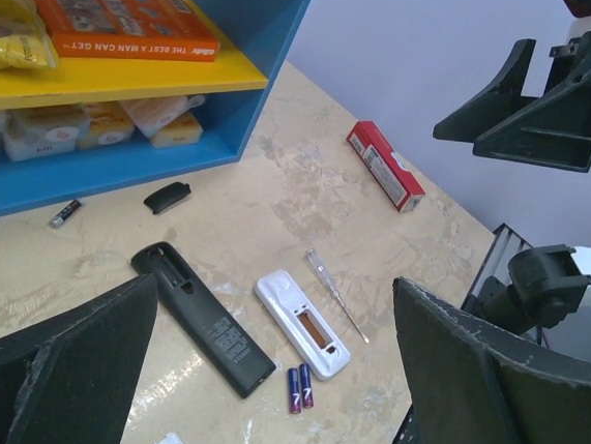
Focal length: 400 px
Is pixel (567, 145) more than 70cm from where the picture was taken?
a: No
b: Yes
a: No
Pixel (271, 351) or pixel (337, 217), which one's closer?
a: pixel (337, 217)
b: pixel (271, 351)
b: pixel (271, 351)
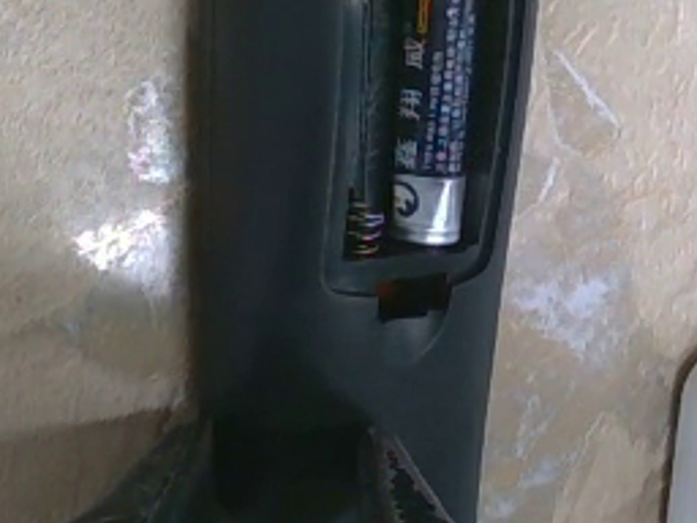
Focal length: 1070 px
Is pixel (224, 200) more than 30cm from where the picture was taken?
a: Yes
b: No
b: No
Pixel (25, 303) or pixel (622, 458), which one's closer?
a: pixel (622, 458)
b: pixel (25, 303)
b: pixel (25, 303)
